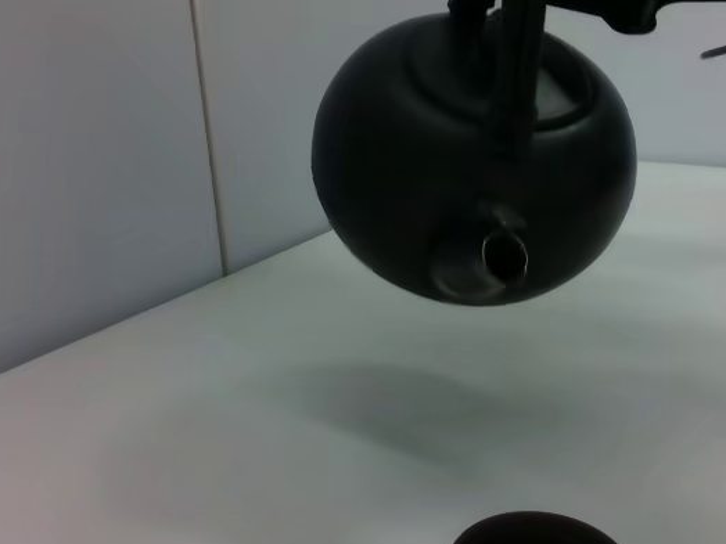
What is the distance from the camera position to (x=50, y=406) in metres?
0.403

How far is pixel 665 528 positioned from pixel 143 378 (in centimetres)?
25.5

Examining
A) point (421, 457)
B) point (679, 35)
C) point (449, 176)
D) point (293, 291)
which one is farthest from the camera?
point (679, 35)

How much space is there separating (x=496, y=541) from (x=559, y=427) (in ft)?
0.378

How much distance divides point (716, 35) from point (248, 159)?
428 millimetres

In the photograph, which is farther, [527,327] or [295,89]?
[295,89]

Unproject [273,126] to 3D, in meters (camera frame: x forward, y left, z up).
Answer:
(0.575, 0.061, 0.099)

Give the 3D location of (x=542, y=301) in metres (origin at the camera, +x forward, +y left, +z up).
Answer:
(0.491, -0.104, -0.017)

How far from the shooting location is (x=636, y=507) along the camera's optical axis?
0.994ft

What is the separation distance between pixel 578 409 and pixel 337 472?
4.43 inches

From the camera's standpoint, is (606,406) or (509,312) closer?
(606,406)

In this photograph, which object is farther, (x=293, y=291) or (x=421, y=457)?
(x=293, y=291)

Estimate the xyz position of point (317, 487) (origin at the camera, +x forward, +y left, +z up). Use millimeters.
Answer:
(325, 17, -84)

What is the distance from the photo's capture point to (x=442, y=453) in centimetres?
34.3

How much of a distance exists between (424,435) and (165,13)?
0.950 ft

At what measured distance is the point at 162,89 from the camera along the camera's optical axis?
497mm

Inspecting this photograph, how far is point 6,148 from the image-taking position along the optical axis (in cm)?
42.7

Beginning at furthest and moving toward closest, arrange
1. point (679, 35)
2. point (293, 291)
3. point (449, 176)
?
point (679, 35) > point (293, 291) > point (449, 176)

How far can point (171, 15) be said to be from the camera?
492 mm

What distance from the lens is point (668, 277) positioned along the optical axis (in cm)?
51.3

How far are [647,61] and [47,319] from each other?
1.861 ft

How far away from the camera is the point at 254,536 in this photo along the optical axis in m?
0.300

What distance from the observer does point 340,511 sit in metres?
0.311
